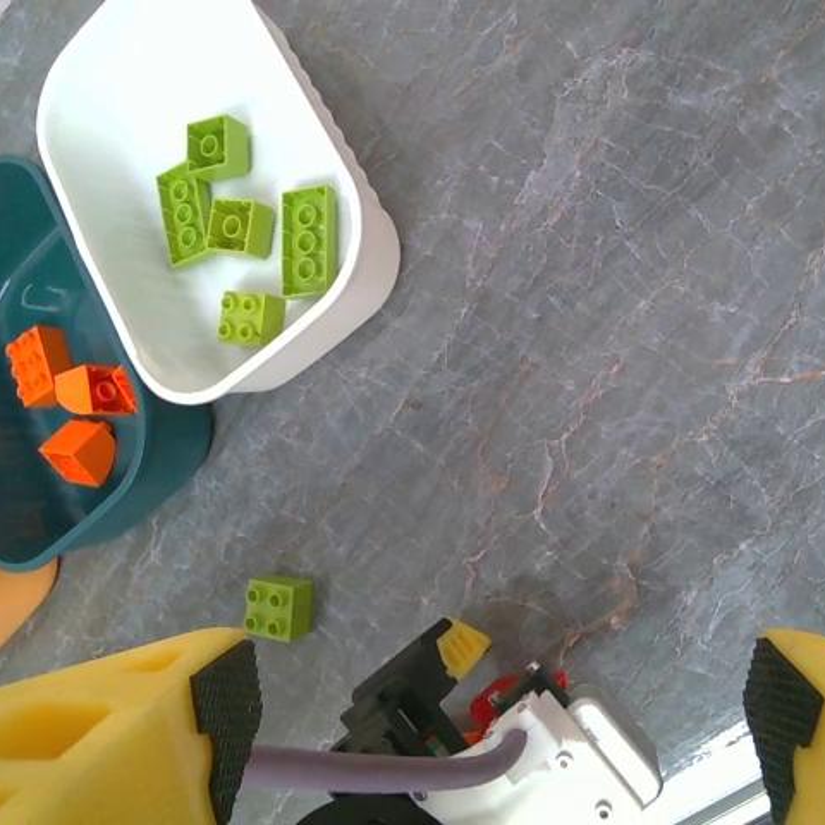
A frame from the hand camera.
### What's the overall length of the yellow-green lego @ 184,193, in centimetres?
around 6.3 cm

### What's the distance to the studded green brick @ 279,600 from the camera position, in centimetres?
around 37.7 cm

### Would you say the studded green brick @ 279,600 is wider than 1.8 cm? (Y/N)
Y

